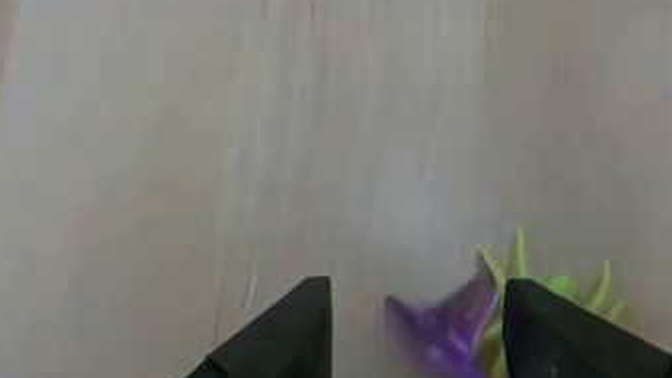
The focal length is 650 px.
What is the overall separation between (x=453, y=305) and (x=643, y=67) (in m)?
0.062

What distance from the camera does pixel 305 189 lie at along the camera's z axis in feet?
0.405

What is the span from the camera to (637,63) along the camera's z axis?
128 mm

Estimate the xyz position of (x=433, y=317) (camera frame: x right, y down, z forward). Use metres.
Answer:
(0.018, 0.024, 0.119)

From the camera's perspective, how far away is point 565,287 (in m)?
0.120

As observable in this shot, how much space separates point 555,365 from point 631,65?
0.073 m

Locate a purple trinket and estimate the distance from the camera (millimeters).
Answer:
[445,335], 119 millimeters

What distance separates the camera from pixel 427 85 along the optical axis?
0.417 ft

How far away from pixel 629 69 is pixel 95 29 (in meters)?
0.106

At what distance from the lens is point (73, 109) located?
0.412 ft

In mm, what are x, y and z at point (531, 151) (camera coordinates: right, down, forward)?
(38, -7, 125)

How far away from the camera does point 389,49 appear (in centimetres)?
12.8

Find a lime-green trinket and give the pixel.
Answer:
(567, 293)

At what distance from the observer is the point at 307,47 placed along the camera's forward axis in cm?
12.8

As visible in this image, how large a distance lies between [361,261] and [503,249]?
0.089 ft

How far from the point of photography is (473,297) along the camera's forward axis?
0.393 feet
